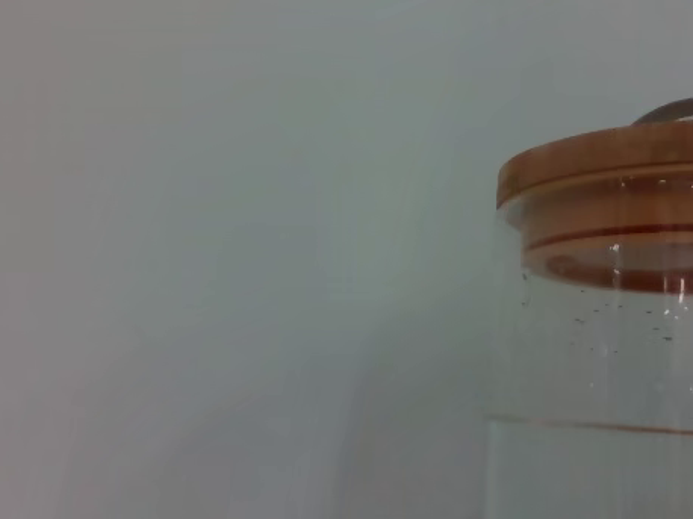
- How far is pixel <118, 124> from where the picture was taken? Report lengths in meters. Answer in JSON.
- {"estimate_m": 0.415}
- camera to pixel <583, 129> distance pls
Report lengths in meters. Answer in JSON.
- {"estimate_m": 0.422}
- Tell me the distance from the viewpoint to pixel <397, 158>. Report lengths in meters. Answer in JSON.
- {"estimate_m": 0.416}
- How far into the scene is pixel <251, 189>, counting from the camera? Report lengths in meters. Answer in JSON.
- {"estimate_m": 0.411}
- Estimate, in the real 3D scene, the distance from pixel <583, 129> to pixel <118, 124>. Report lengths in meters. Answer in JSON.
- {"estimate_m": 0.210}
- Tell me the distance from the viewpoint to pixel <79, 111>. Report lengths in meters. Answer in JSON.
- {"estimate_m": 0.415}
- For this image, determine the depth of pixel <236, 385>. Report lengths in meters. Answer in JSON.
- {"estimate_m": 0.395}
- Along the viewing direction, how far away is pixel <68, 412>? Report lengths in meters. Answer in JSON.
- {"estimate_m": 0.390}
